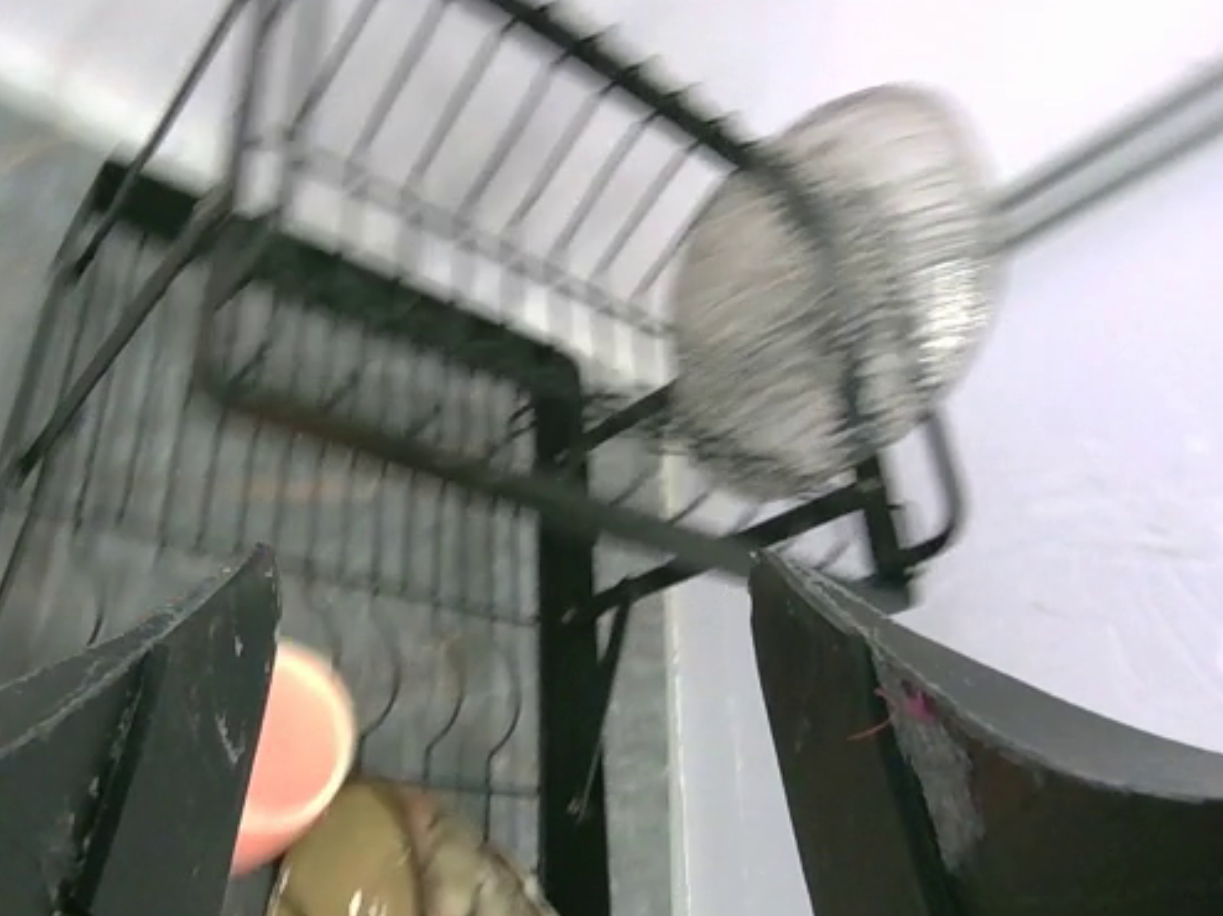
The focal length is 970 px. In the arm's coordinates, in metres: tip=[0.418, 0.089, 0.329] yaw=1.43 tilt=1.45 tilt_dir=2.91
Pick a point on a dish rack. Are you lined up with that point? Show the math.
Dish rack: at (372, 357)
Where the gripper would land if it went straight down: (28, 851)
Offset right in the picture ≈ 0.117 m
Offset up in the picture ≈ 0.275 m
Picture right, in the arm's axes = (cos(yaw), sin(yaw)) = (cos(1.43), sin(1.43)) = (0.140, 0.990)
Picture up, in the arm's axes = (-sin(yaw), cos(yaw)) = (-0.990, 0.140)
Move = offset right × picture right + offset up × picture up = 0.117 × (0.140, 0.990) + 0.275 × (-0.990, 0.140) = (-0.256, 0.154) m
Target = tip + move = (0.418, 0.089) + (-0.256, 0.154) = (0.162, 0.243) m
Length of the move = √((-0.256)² + 0.154²) = 0.299 m
Lined up (within 0.02 m)? 0.299 ≥ 0.02, so no
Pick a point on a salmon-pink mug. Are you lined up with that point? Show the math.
Salmon-pink mug: at (308, 729)
Where the gripper would land if it went straight down: (28, 851)
Offset right in the picture ≈ 0.051 m
Offset up in the picture ≈ 0.026 m
Picture right, in the arm's axes = (cos(yaw), sin(yaw)) = (cos(1.43), sin(1.43)) = (0.140, 0.990)
Picture up, in the arm's axes = (-sin(yaw), cos(yaw)) = (-0.990, 0.140)
Move = offset right × picture right + offset up × picture up = 0.051 × (0.140, 0.990) + 0.026 × (-0.990, 0.140) = (-0.019, 0.054) m
Target = tip + move = (0.418, 0.089) + (-0.019, 0.054) = (0.399, 0.143) m
Length of the move = √((-0.019)² + 0.054²) = 0.057 m
Lined up (within 0.02 m)? 0.057 ≥ 0.02, so no
